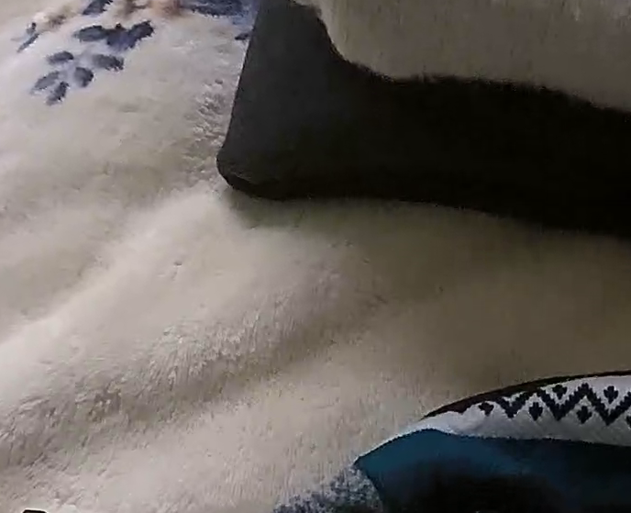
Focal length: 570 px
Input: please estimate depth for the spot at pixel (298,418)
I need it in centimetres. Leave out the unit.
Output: 13.6
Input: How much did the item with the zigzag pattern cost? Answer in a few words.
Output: Can't tell from the photo.
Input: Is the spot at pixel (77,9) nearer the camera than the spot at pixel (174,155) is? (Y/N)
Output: N
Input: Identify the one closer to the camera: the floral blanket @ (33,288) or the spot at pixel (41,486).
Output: spot at pixel (41,486)
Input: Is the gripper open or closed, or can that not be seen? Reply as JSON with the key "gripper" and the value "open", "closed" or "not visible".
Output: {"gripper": "not visible"}
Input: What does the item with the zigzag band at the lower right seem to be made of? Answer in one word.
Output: Fabric
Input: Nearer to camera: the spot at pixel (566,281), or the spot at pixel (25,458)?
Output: spot at pixel (25,458)
